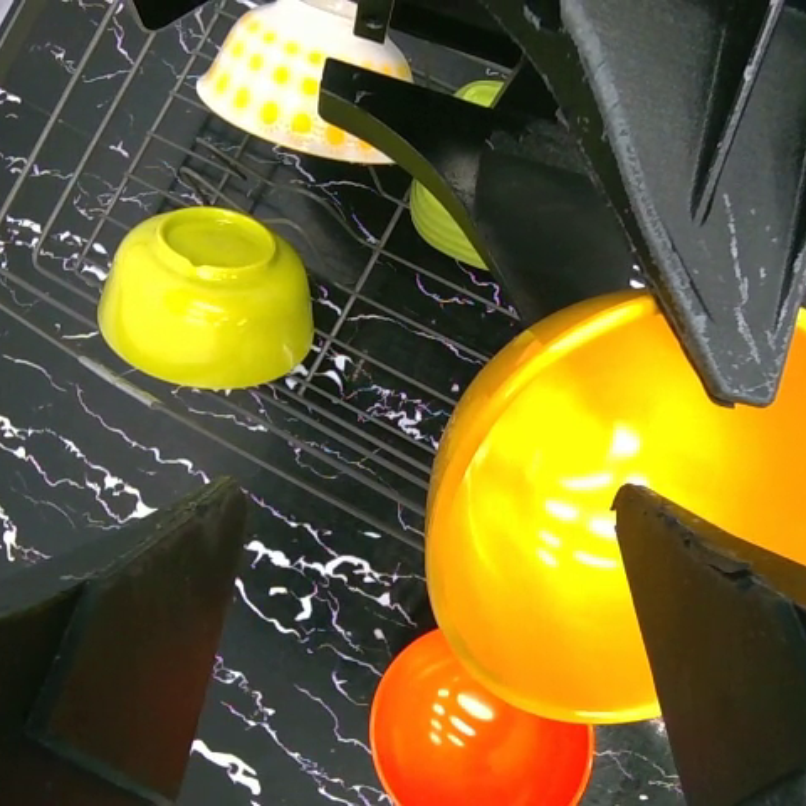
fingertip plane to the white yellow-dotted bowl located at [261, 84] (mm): 230
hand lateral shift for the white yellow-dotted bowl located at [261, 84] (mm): left 84
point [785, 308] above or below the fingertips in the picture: above
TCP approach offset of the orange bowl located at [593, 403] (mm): 39
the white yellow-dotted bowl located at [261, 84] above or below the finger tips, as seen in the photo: above
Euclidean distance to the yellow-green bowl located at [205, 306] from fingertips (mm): 204
